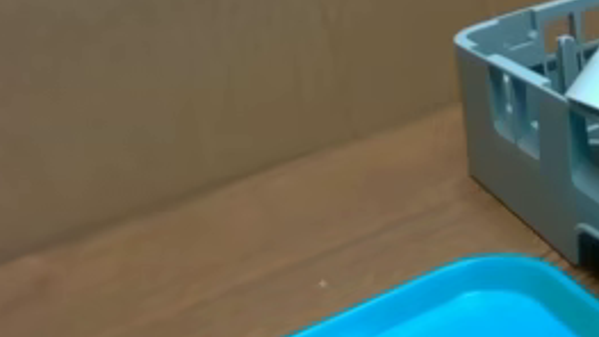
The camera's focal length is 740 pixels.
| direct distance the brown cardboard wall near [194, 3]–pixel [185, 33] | 2.3cm |
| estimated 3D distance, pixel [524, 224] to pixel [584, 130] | 10.5cm |
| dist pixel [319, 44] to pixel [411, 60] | 8.1cm |
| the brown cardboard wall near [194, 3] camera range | 57.2cm |
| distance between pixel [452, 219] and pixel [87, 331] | 23.4cm |
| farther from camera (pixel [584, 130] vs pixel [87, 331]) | Pixel [87, 331] |
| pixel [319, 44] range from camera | 60.7cm |
